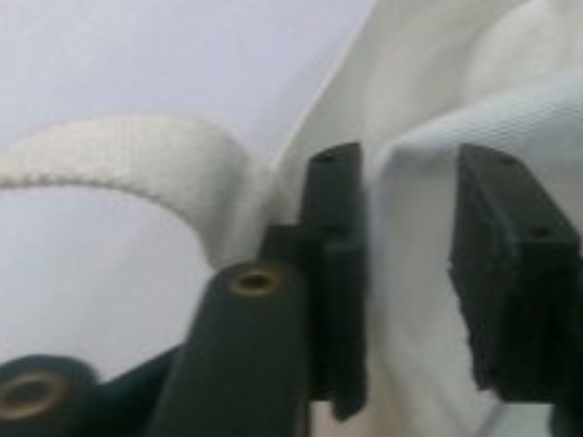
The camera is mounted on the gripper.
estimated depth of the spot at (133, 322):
19 centimeters
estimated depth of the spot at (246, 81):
25 centimeters
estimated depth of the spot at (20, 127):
25 centimeters
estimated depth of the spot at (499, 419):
16 centimeters
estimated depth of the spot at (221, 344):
7 centimeters
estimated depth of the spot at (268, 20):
27 centimeters
